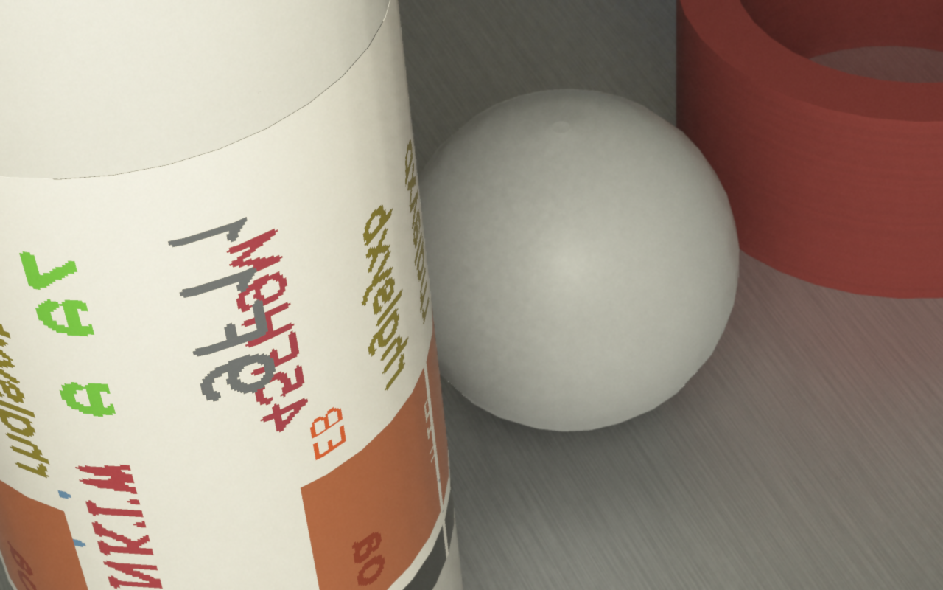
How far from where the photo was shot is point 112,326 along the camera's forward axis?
0.272 m

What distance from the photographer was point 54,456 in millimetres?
293

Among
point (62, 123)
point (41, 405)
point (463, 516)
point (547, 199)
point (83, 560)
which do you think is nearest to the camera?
point (62, 123)

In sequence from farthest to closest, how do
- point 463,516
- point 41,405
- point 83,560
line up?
point 463,516 → point 83,560 → point 41,405

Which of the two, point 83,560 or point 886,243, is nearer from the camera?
point 83,560

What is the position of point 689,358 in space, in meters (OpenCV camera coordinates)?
(0.041, 0.012, 0.393)

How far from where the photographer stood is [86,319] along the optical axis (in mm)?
271

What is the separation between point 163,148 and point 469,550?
0.167 metres

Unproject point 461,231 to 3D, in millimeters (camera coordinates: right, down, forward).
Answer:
(-2, -12, 384)

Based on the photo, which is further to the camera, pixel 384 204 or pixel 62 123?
pixel 384 204

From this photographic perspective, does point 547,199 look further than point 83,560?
Yes

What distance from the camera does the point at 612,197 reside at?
1.243 ft

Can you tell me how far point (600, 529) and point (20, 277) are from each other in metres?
0.165

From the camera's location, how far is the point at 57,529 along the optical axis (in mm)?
306

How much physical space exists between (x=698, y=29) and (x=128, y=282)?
20.0 centimetres

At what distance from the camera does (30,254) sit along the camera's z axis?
0.264m

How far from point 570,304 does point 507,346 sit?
0.015m

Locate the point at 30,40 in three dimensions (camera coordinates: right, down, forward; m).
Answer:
(-0.051, -0.029, 0.240)

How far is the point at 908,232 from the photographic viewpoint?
430mm

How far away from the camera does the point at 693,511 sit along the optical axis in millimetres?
405

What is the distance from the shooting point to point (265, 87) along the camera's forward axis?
0.838 ft

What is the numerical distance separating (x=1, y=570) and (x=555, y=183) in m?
0.132

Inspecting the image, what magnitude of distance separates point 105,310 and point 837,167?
19.8 centimetres
